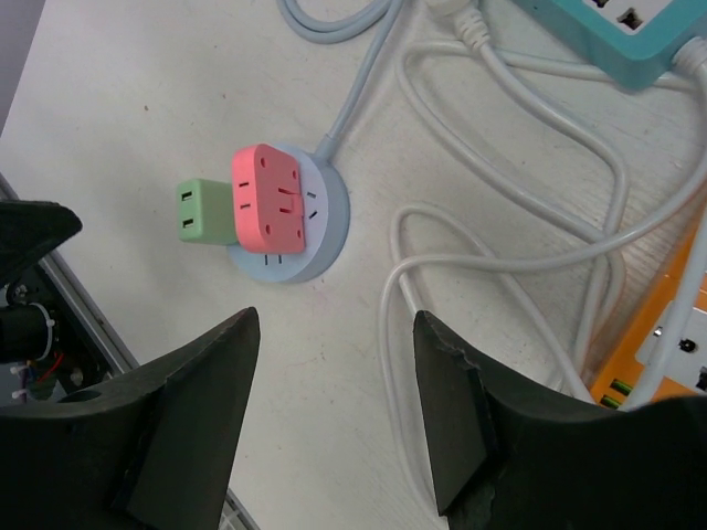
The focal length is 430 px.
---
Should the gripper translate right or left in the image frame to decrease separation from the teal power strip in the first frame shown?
right
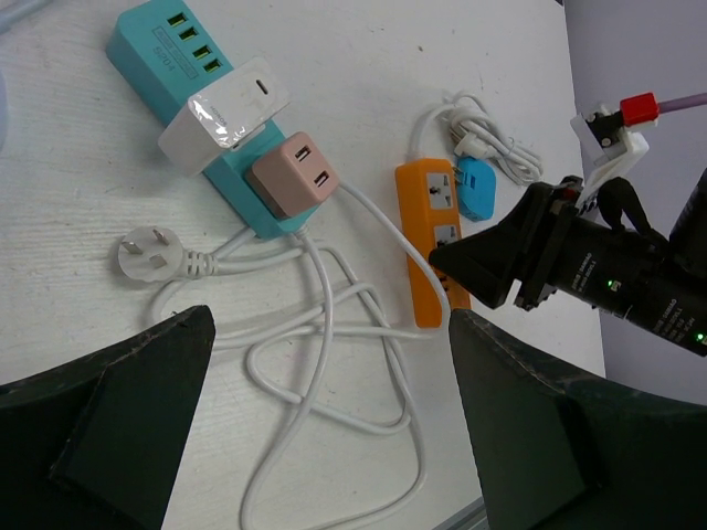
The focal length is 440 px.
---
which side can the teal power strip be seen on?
left
